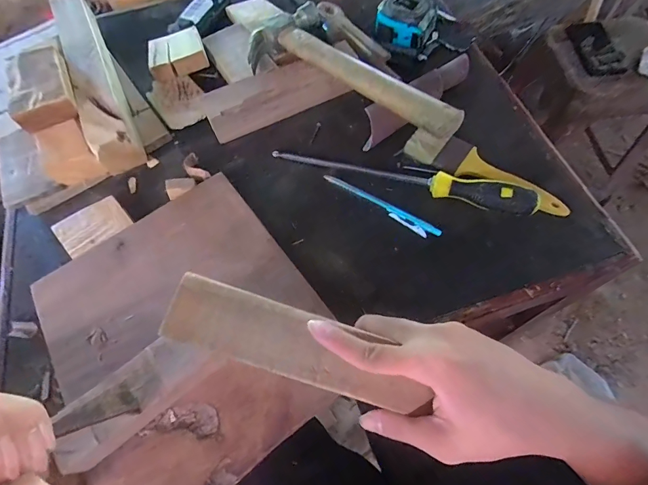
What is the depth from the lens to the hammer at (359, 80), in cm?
42.8
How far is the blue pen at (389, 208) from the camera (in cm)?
40.6
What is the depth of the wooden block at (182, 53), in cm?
49.2
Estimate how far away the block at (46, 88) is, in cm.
42.3
